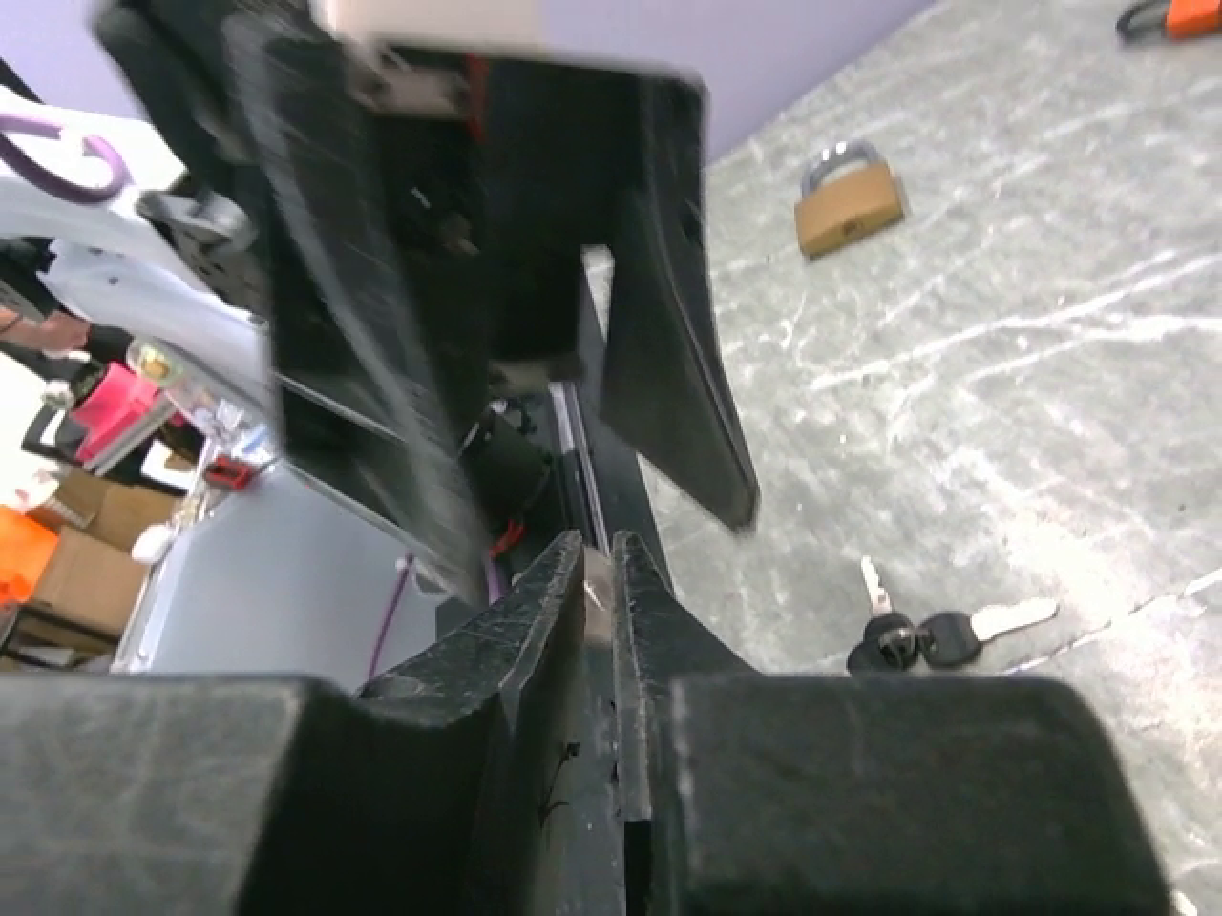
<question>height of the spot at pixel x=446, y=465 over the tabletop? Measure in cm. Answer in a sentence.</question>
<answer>Its height is 23.5 cm.</answer>
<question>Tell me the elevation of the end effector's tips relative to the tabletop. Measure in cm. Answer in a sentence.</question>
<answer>I'd estimate 20.9 cm.</answer>
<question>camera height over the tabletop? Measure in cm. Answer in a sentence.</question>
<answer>The camera is at 31.0 cm.</answer>
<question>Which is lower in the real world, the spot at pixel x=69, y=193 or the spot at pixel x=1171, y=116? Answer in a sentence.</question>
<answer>It's the spot at pixel x=1171, y=116.</answer>
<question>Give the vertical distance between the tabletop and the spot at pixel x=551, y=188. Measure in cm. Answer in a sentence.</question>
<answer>Its height is 23.6 cm.</answer>
